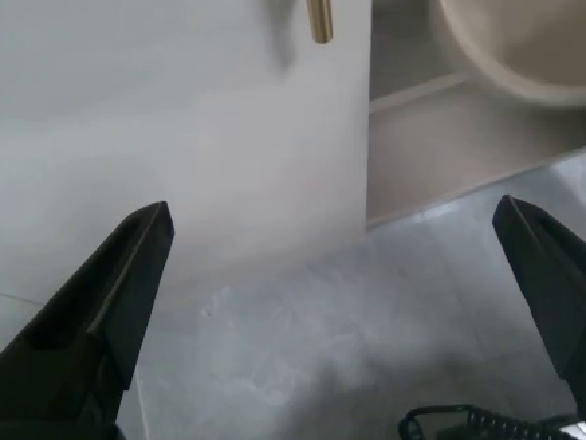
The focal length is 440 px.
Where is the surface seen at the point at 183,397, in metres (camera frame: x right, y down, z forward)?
(-0.172, 0.278, 0.680)

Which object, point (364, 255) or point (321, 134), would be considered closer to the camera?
point (321, 134)

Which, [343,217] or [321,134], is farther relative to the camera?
[343,217]

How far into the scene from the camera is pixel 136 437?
0.650 metres

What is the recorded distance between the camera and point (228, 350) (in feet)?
2.293

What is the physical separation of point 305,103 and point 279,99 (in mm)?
23

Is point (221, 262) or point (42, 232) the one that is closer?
point (42, 232)

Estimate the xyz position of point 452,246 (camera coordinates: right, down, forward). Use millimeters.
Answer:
(268, 44, 731)

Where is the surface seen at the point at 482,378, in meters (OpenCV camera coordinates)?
(0.286, 0.241, 0.648)

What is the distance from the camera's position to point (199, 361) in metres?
0.696

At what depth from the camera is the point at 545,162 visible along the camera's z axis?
0.656m

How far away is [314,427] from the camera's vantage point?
2.126ft

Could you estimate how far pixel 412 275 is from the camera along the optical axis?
28.30 inches

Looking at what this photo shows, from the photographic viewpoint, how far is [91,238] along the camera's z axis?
0.397m

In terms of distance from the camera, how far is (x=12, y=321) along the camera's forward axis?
0.478 m

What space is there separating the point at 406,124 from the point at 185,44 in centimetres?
50.4

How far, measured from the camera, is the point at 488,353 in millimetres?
660

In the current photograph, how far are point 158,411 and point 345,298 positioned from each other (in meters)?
0.342

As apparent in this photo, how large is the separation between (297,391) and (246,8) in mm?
575

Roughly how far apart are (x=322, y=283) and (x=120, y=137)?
1.615 ft

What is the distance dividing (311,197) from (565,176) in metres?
0.532
